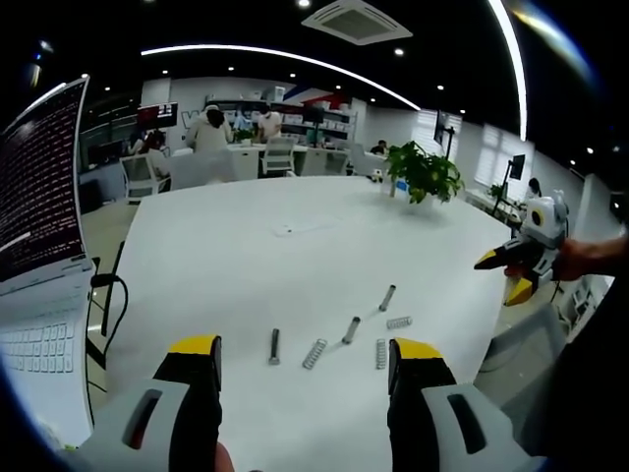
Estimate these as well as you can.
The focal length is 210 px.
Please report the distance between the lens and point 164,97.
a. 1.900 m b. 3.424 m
b

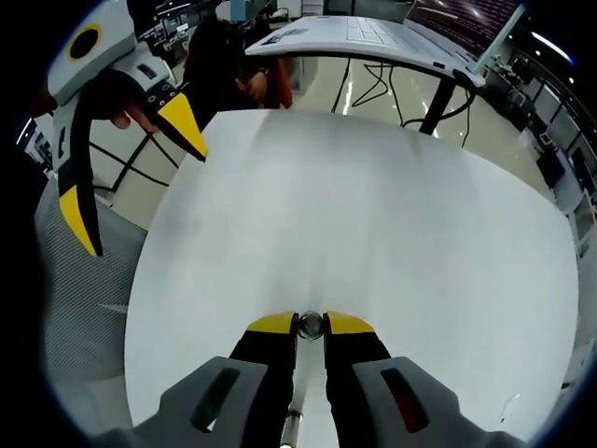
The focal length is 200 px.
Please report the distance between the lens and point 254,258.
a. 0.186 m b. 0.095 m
a

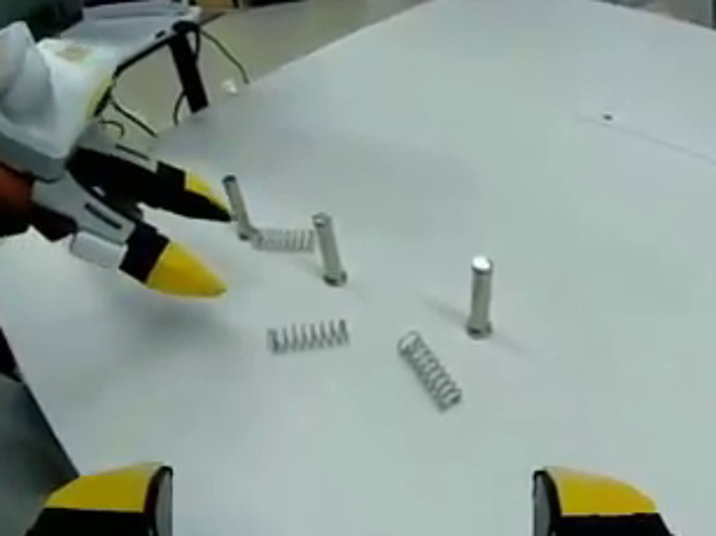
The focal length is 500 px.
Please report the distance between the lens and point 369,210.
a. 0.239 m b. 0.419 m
b

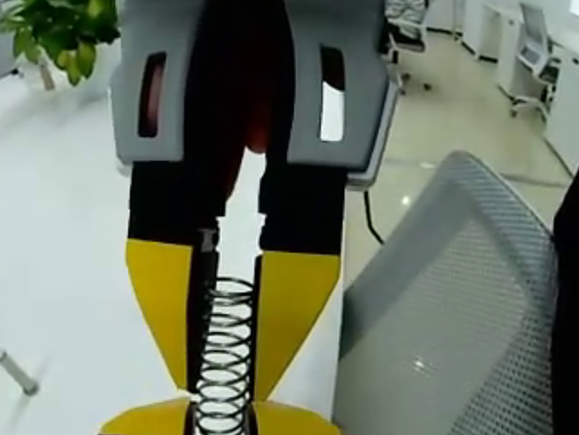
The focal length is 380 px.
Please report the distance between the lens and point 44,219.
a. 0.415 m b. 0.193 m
a

